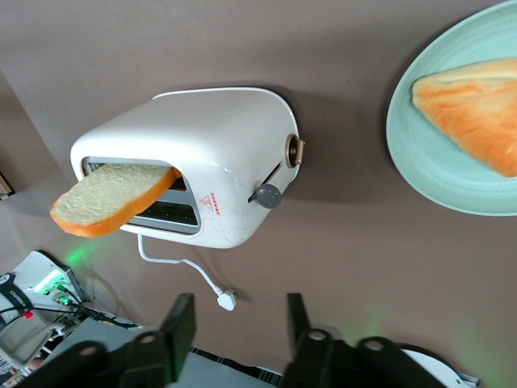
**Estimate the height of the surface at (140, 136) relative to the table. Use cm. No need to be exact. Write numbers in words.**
Fifteen centimetres.

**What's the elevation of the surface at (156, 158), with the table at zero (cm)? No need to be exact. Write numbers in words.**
Sixteen centimetres.

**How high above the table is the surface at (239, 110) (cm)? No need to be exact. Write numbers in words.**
Eight centimetres.

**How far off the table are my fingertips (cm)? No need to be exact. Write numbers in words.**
Twenty-seven centimetres.

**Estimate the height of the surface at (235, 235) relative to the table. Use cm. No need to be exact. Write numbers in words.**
Sixteen centimetres.

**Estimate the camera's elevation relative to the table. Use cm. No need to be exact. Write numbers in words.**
Thirty-five centimetres.

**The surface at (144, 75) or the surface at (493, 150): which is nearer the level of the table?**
The surface at (144, 75).

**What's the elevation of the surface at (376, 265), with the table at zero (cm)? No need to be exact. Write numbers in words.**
Zero centimetres.

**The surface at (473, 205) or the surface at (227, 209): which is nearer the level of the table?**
The surface at (473, 205).

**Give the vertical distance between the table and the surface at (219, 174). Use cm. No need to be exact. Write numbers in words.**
Sixteen centimetres.

